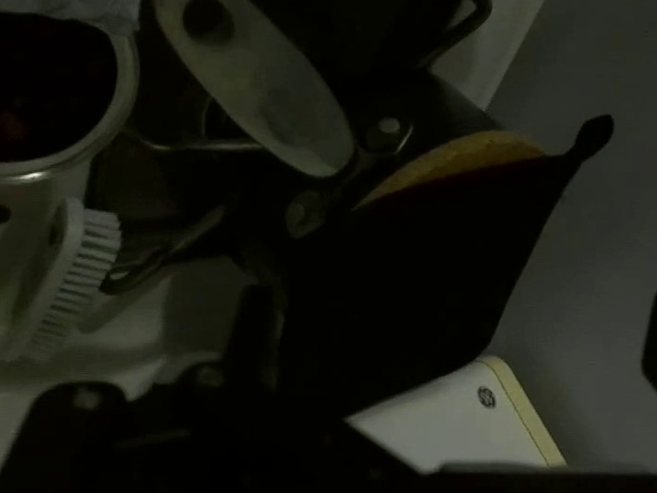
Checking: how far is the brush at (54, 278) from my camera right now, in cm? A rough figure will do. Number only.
34
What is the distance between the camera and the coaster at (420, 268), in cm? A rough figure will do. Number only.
36
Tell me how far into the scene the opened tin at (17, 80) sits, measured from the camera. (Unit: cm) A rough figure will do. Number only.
26
